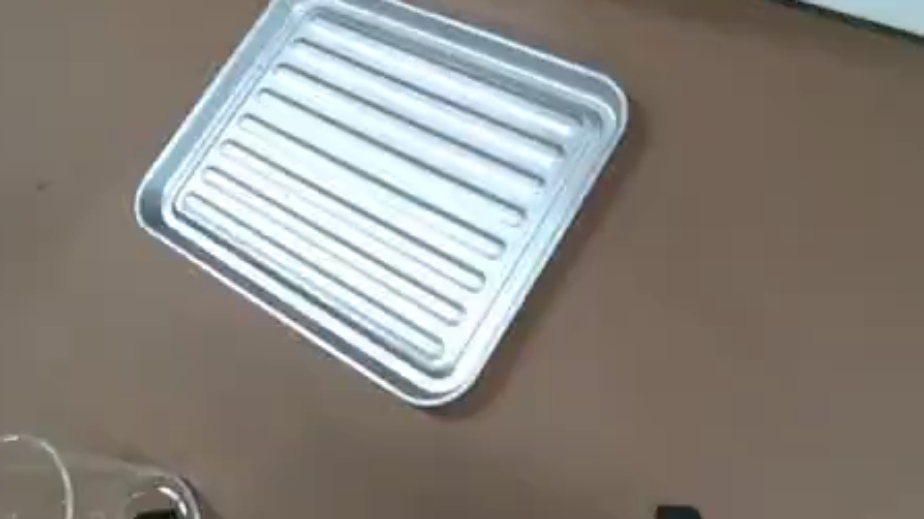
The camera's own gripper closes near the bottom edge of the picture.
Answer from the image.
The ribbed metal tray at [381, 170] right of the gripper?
No
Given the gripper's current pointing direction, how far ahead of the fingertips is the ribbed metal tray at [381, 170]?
~31.7 cm
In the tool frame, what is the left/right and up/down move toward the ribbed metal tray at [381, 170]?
Left by 4.4 cm, up by 5.3 cm
